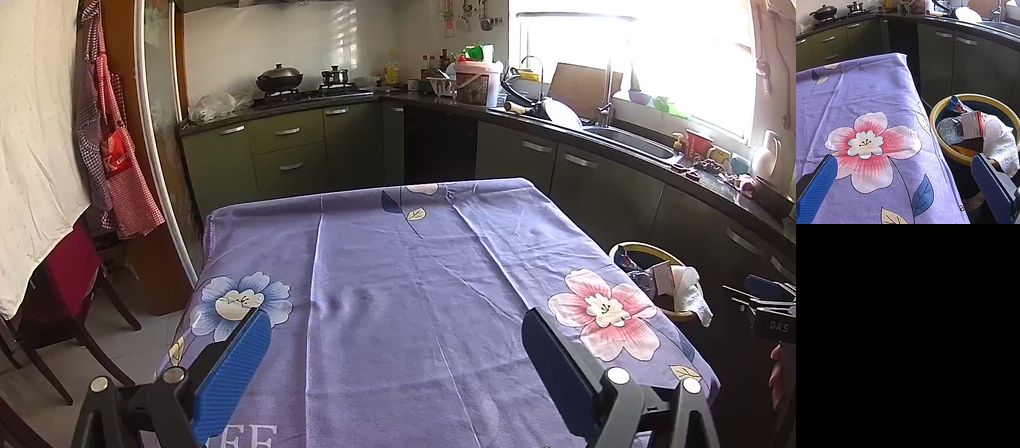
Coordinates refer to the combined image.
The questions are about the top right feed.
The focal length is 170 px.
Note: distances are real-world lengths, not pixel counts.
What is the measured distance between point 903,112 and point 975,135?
0.15 metres

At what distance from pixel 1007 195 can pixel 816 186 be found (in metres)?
0.10

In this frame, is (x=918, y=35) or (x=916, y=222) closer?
(x=916, y=222)

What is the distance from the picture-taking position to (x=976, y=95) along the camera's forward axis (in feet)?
1.44

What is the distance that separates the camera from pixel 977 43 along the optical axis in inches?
26.78

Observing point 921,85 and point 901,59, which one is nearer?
point 901,59

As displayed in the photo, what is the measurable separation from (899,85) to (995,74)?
490 mm

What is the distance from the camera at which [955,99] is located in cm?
42.9

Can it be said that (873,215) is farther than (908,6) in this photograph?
No

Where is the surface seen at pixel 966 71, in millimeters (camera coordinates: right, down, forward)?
(314, -217, 829)

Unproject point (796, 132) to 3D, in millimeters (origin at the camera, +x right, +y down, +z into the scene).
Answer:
(-243, 46, 301)

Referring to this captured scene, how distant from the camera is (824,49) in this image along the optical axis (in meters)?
1.63

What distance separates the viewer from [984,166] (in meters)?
0.09

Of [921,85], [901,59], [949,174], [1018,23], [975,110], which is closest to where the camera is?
[949,174]

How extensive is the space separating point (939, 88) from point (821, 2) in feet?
6.51

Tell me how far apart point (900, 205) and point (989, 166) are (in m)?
0.14

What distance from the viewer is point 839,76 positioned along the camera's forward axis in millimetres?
498

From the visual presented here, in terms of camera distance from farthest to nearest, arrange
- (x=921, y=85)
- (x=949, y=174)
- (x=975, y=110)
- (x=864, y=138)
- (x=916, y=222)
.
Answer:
(x=921, y=85) > (x=975, y=110) > (x=864, y=138) > (x=949, y=174) > (x=916, y=222)

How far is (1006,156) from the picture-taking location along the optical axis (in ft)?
0.87

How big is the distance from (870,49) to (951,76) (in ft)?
4.22

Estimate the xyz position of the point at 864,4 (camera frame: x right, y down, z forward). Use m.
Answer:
(-0.611, -1.543, 1.954)

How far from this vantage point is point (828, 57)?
1.70 m

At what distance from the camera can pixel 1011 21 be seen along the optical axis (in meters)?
0.87
